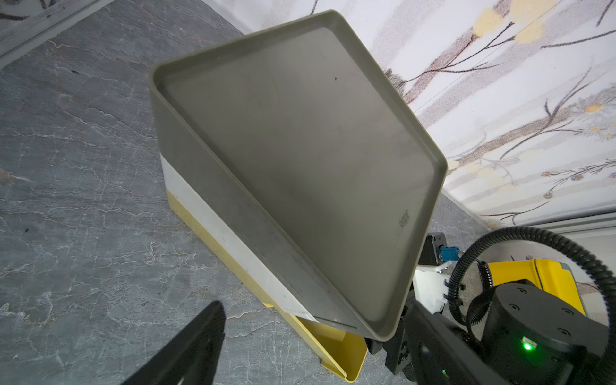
**how much further back is point x=461, y=50 compared to point x=162, y=280
No need to be exact. Tell me briefly.**
Just about 16 cm.

**Report the point-to-point distance between point x=162, y=280 and point x=360, y=103. No need to be exact. Tell me briefly.**
approx 29 cm

**Would you say point x=109, y=87 sits under 10 cm away from the camera? (Y/N)**
N

**Point x=215, y=196 is how far from the camera? No need to be exact. Tell me briefly.**
It's about 15 cm away.

**How far would I have to move to get from point x=447, y=188 to point x=215, y=196 in a straight line? No need to be exact. Tell me briefly.**
75 cm or so.

**How far do you reckon point x=109, y=87 is from point x=468, y=193? No need to be exact. Tell me briefly.**
approx 89 cm

